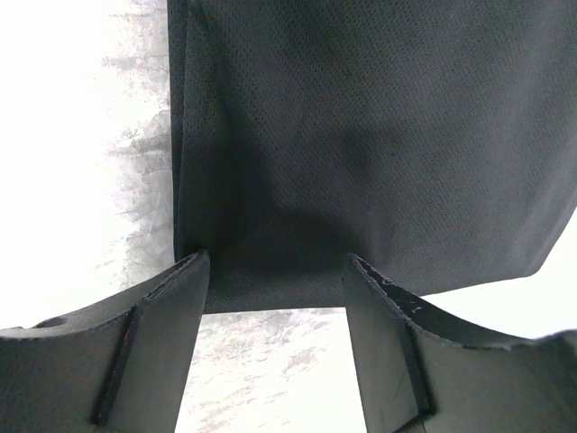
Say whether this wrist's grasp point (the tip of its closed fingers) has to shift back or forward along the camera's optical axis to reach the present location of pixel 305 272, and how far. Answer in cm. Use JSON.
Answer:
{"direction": "forward", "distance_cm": 2.3}

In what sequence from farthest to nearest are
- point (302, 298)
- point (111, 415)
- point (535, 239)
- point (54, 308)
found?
point (535, 239) → point (302, 298) → point (54, 308) → point (111, 415)

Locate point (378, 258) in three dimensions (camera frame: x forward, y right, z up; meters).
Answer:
(0.183, 0.047, -0.021)

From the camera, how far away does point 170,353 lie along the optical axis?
107 mm

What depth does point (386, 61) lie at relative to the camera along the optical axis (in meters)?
0.131

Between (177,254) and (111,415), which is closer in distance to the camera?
(111,415)

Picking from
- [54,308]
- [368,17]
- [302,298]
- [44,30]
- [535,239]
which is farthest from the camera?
[535,239]

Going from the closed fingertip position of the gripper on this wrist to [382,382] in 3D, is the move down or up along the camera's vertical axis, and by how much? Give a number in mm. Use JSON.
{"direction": "down", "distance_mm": 24}

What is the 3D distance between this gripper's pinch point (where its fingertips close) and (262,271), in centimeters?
1.6

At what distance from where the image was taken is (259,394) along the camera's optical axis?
21.6cm

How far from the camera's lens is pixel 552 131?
6.62 inches

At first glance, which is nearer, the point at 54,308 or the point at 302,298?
the point at 54,308

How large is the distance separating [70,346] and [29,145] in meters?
0.083

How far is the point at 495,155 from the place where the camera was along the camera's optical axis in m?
0.167

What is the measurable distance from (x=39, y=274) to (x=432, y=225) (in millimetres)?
174

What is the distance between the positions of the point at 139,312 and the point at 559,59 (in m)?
0.192

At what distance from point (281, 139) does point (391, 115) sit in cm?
4.7

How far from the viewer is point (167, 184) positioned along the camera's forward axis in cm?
13.3

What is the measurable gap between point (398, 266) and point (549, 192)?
91 millimetres

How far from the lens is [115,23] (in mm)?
104

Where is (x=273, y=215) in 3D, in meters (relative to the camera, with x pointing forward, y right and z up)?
(0.151, -0.006, 0.002)

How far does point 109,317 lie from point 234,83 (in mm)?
82

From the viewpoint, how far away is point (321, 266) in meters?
0.174

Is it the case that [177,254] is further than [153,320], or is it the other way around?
[177,254]

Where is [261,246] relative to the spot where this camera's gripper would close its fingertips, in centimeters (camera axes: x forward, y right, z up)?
(0.8, -0.6, 0.5)

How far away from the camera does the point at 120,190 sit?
0.419 feet

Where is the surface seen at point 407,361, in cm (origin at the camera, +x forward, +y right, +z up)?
(6.9, 2.4, -2.8)
